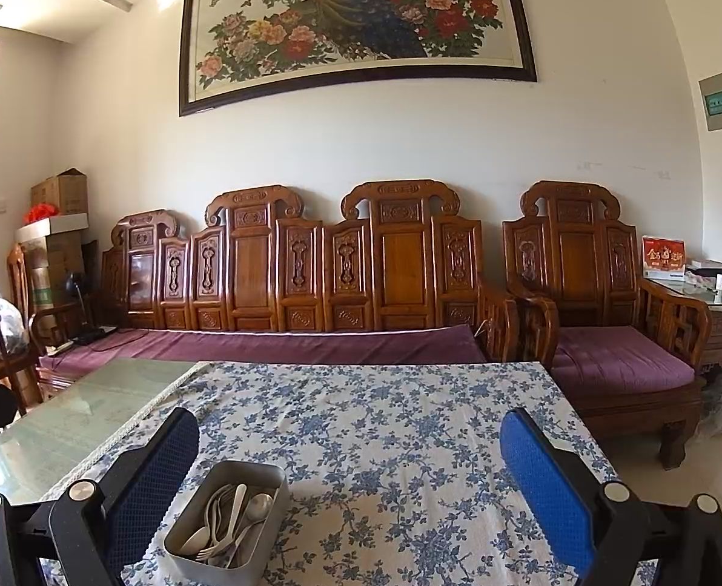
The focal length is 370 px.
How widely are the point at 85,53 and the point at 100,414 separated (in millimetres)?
2591

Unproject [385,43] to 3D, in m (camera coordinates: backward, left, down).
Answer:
(-1.488, -0.126, -1.192)

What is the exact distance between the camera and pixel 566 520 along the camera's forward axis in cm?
6.9

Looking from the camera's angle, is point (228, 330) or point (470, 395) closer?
point (470, 395)

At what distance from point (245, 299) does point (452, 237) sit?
39.47 inches

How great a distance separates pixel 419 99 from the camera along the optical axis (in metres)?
1.55

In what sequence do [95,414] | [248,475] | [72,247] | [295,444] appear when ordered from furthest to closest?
[72,247] → [95,414] → [295,444] → [248,475]

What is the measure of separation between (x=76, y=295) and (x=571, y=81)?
280.3cm

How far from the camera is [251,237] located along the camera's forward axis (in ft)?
5.68

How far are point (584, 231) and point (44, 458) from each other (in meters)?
2.06

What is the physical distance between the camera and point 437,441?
644 mm

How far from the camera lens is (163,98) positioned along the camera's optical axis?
67.08 inches

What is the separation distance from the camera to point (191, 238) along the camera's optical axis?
179.3cm

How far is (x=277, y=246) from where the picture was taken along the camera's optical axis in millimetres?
1711

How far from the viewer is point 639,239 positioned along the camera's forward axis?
1472 millimetres

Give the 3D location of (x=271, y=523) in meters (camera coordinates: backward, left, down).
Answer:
(-0.419, 0.118, 0.306)

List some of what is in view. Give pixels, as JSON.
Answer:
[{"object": "tin", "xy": [231, 564]}]
